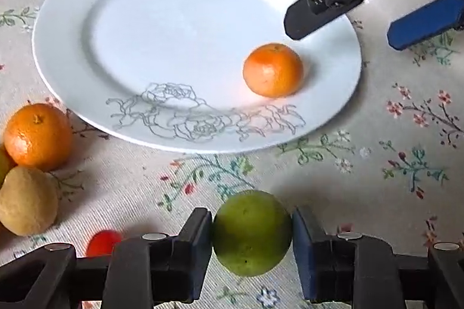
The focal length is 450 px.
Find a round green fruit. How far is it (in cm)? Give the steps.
Location: (250, 240)
Opposite edges: (252, 190), (252, 276)
Apparent span = 276 - 190 = 86 px
Physical span: about 2.9 cm
Depth = focal length * physical span / apparent span = 450 * 2.9 / 86 = 15.2 cm
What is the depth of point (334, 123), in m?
0.250
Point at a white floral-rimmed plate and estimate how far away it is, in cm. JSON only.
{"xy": [136, 33], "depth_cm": 27.0}
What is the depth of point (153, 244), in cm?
10.5
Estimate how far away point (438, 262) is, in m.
0.089
